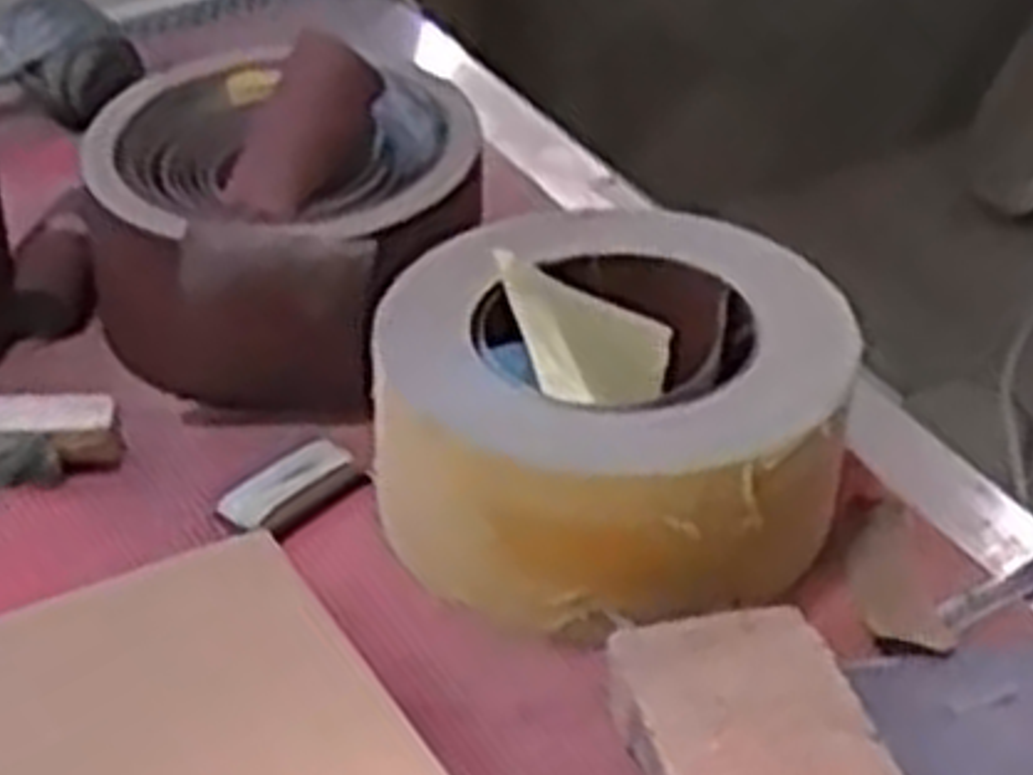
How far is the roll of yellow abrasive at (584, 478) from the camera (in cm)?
98.9
